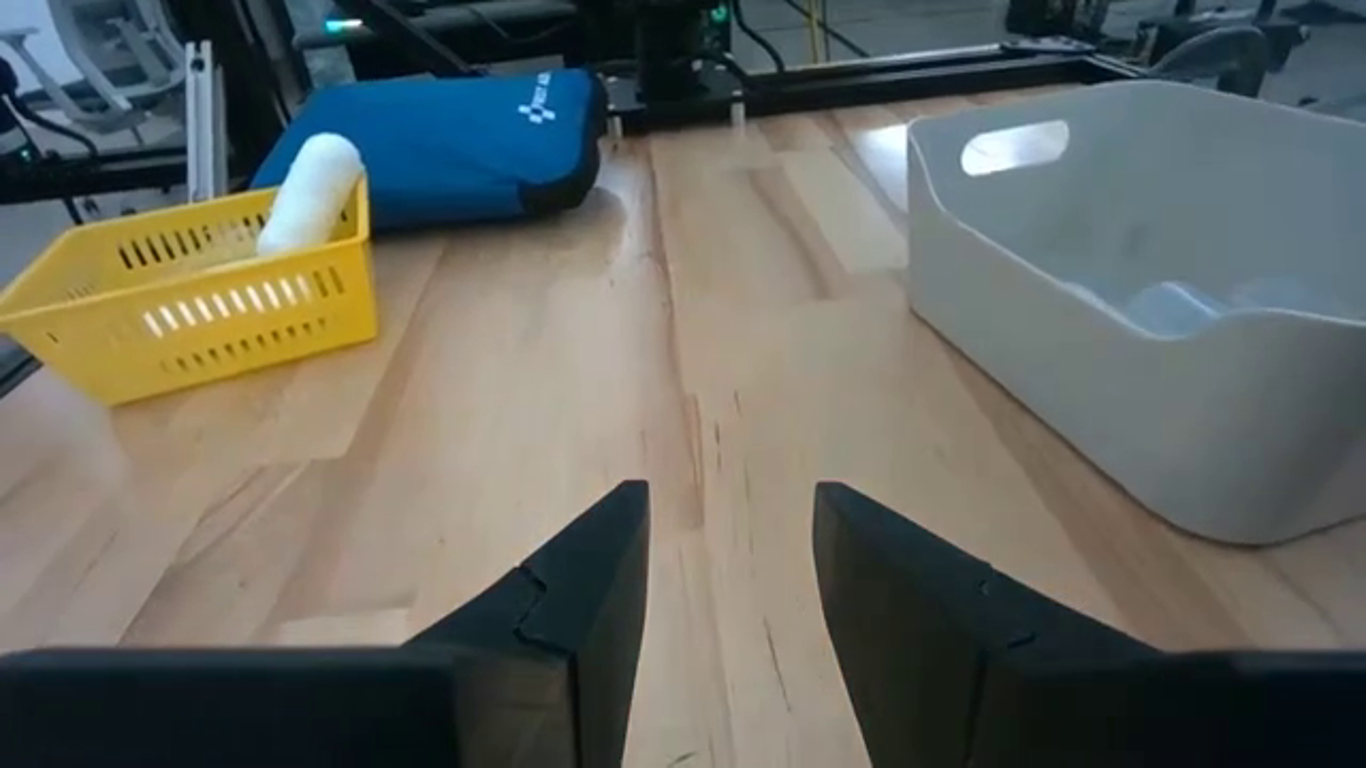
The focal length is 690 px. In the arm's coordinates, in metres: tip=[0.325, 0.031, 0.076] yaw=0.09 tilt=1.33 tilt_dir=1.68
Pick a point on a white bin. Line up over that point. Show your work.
White bin: at (1155, 299)
Going straight down, the gripper lands: below the picture
Error right in the picture ≈ 0.172 m
Error up in the picture ≈ 0.162 m
Picture right, in the arm's axes = (cos(yaw), sin(yaw)) = (cos(0.09), sin(0.09)) = (0.996, 0.090)
Picture up, in the arm's axes = (-sin(yaw), cos(yaw)) = (-0.090, 0.996)
Move = error right * picture right + error up * picture up = 0.172 * (0.996, 0.090) + 0.162 * (-0.090, 0.996) = (0.157, 0.177) m
New position = tip + move = (0.325, 0.031) + (0.157, 0.177) = (0.482, 0.208) m
Distance to move = sqrt(0.157^2 + 0.177^2) = 0.237 m
Lined up to begin with (within 0.02 m)? 0.237 >= 0.02, so no
